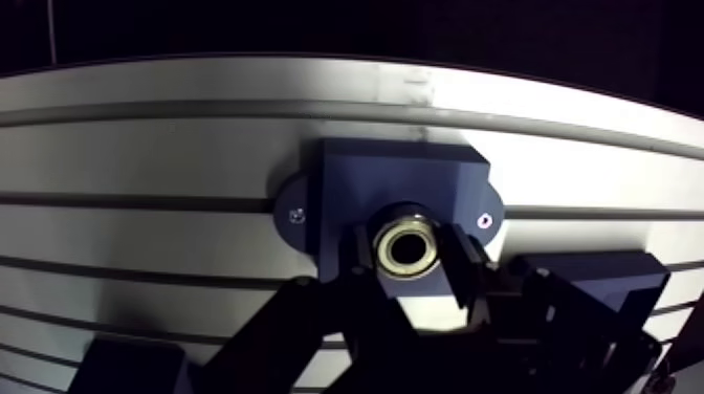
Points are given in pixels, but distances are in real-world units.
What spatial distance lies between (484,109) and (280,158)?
0.102m

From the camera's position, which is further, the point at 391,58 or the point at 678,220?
the point at 678,220

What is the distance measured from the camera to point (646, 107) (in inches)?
7.25

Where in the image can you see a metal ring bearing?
(409, 250)

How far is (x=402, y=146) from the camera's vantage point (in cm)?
18.0

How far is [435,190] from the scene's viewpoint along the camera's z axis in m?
0.174

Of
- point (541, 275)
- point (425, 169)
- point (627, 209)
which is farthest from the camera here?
point (627, 209)

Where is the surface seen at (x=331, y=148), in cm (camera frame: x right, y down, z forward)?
(-0.2, -2.3, 17.1)

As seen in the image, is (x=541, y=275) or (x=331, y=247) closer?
(x=541, y=275)

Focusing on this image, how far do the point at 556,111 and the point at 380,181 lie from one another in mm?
105

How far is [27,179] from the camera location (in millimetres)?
184

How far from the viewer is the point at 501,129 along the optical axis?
19.2cm

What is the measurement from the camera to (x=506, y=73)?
7.07 inches

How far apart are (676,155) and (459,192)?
7.17 inches

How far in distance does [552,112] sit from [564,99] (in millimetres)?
10

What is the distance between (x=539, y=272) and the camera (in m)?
0.129

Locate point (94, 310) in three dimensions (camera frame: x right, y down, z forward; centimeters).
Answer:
(-16.4, 7.4, 22.9)

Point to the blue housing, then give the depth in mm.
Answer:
[403, 178], 171 mm

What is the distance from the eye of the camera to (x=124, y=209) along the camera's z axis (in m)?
0.198
